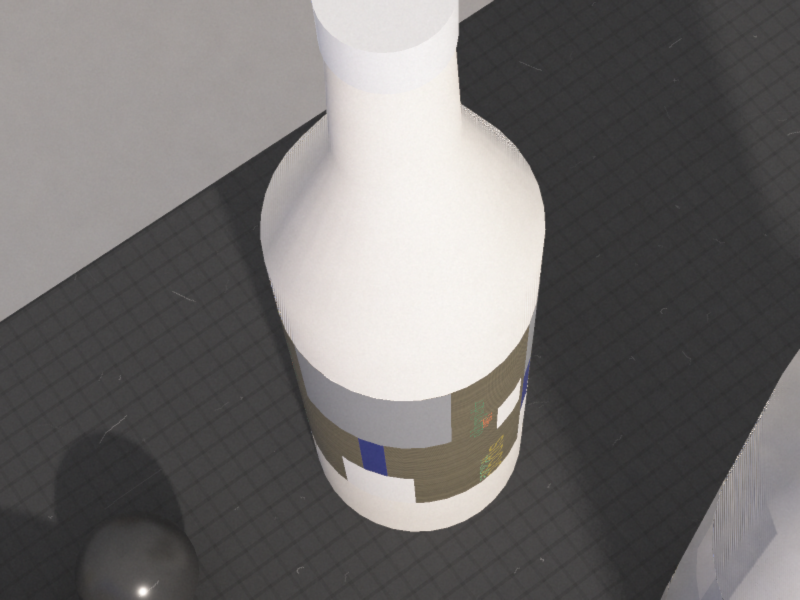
The real-world distance between the bottle @ (405,270) and the spot at (289,319) is approximately 5.3 cm.
The distance from the camera to the bottle @ (405,270) is 41.0 cm.
The spot at (359,215) lies at roughly 40.0 cm from the camera.
The direct distance between the spot at (482,499) and the spot at (359,215) works out to 21.7 cm.
